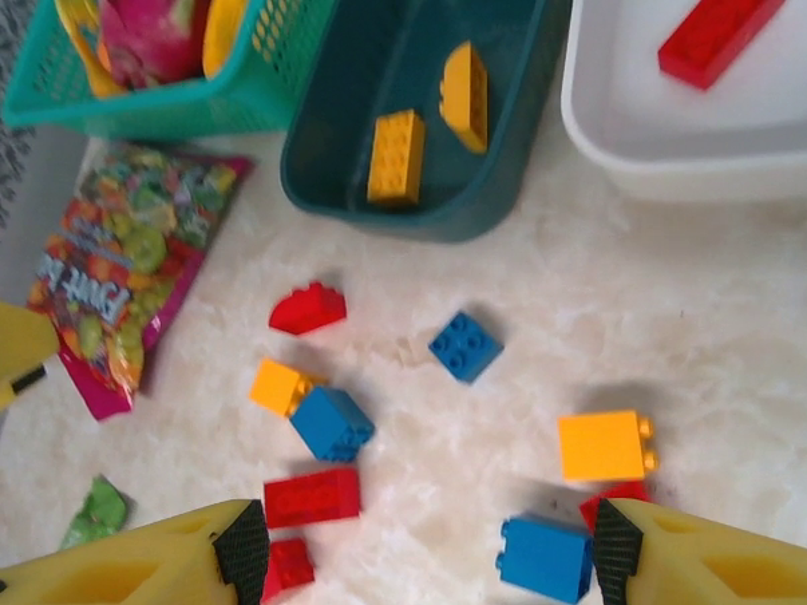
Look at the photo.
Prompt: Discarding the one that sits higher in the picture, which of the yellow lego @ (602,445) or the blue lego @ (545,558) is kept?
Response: The blue lego

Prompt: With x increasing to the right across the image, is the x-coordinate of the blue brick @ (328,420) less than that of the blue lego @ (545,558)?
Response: Yes

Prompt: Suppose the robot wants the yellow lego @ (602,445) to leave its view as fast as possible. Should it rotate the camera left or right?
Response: Left

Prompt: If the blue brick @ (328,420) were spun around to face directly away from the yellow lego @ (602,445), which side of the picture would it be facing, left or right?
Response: Left

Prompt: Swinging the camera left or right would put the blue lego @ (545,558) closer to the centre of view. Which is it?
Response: Right

